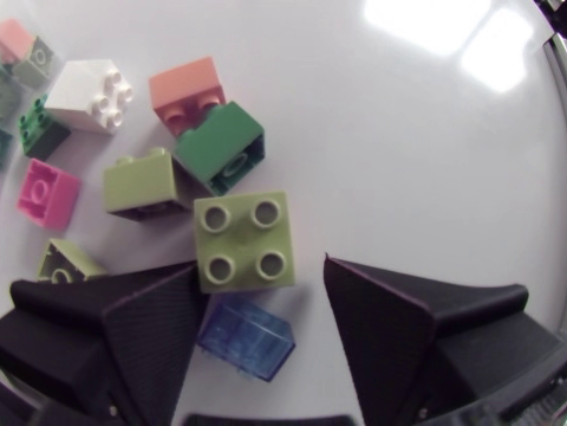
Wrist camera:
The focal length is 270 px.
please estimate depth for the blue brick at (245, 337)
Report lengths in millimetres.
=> 87 mm
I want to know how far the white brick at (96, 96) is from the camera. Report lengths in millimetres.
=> 100 mm
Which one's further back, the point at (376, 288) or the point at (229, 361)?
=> The point at (229, 361)
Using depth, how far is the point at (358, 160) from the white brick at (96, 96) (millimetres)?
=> 138 mm
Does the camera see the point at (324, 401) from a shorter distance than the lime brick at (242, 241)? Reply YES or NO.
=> NO
